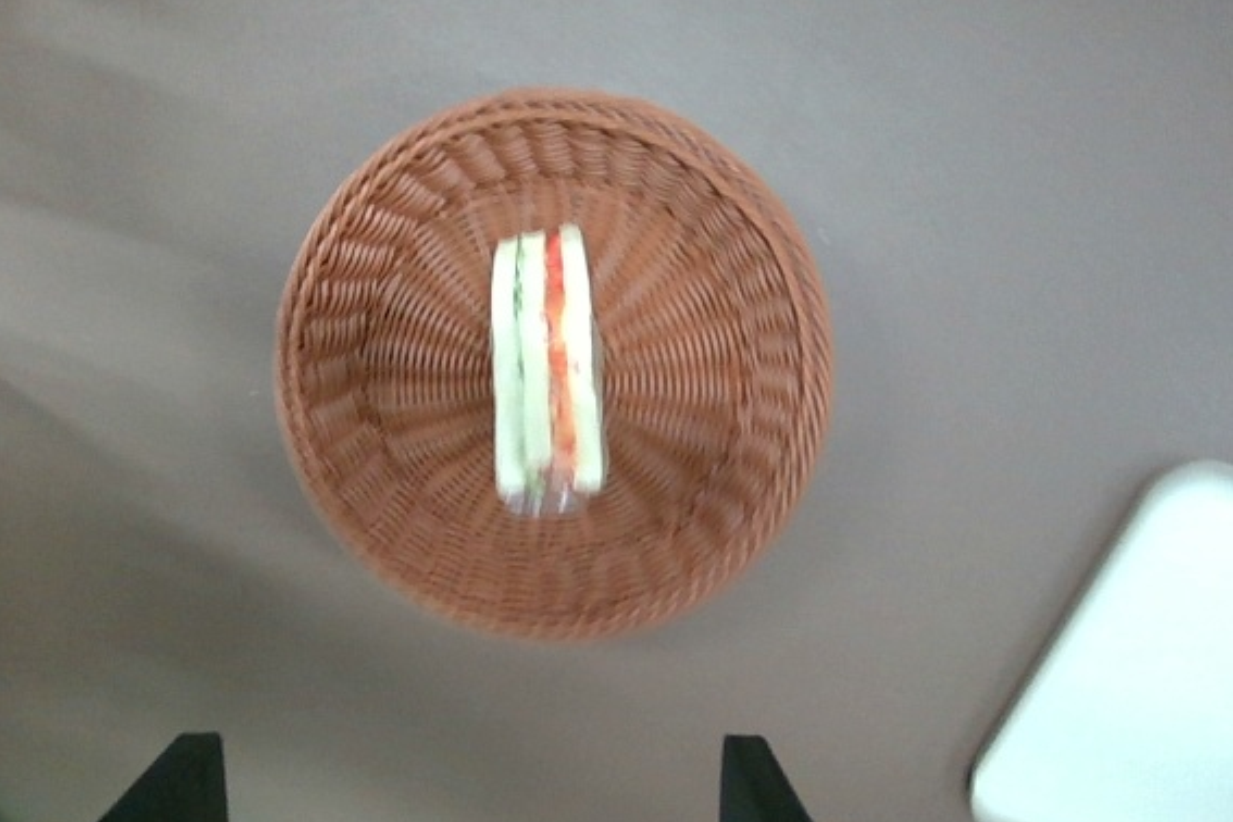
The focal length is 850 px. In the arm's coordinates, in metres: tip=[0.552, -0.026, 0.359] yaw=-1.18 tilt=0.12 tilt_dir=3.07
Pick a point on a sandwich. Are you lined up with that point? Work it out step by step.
Sandwich: at (546, 392)
Going straight down, the gripper lands at: (540, 454)
Error right in the picture ≈ 0.003 m
Error up in the picture ≈ 0.025 m
Picture right, in the arm's axes = (cos(yaw), sin(yaw)) = (cos(-1.18), sin(-1.18)) = (0.381, -0.925)
Picture up, in the arm's axes = (-sin(yaw), cos(yaw)) = (0.925, 0.381)
Move = error right × picture right + error up × picture up = 0.003 × (0.381, -0.925) + 0.025 × (0.925, 0.381) = (0.024, 0.007) m
Target = tip + move = (0.552, -0.026) + (0.024, 0.007) = (0.576, -0.019) m
Length of the move = √(0.024² + 0.007²) = 0.025 m
Lined up (within 0.02 m)? 0.025 ≥ 0.02, so no
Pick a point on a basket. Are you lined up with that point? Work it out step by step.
Basket: at (364, 499)
Going straight down, the gripper lands at: (540, 454)
Error right in the picture ≈ -0.108 m
Error up in the picture ≈ -0.051 m
Picture right, in the arm's axes = (cos(yaw), sin(yaw)) = (cos(-1.18), sin(-1.18)) = (0.381, -0.925)
Picture up, in the arm's axes = (-sin(yaw), cos(yaw)) = (0.925, 0.381)
Move = error right × picture right + error up × picture up = -0.108 × (0.381, -0.925) + (-0.051) × (0.925, 0.381) = (-0.088, 0.080) m
Target = tip + move = (0.552, -0.026) + (-0.088, 0.080) = (0.464, 0.054) m
Length of the move = √((-0.088)² + 0.080²) = 0.119 m
Lined up (within 0.02 m)? 0.119 ≥ 0.02, so no
